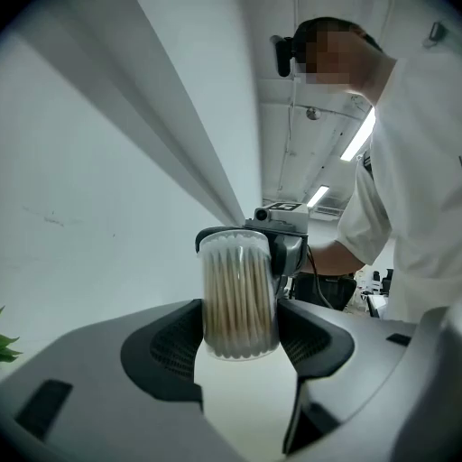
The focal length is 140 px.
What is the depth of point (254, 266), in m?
0.10
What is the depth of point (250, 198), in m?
1.78
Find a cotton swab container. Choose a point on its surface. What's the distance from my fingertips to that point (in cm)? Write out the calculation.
Where the fingertips would meet: at (247, 295), depth ≈ 11.0 cm
Cotton swab container: at (237, 297), depth ≈ 9.2 cm
Ahead = object depth - fingertip depth = 9.2 - 11.0 = -1.8 cm
Right of the fingertips ≈ -0.8 cm
Down from the fingertips ≈ -0.7 cm
Total distance = √(ahead² + right² + down²) = √((-1.8)² + (-0.8)² + (-0.7)²) = 2.1 cm
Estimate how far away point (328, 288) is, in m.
0.89
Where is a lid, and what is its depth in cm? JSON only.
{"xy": [233, 239], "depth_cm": 10.0}
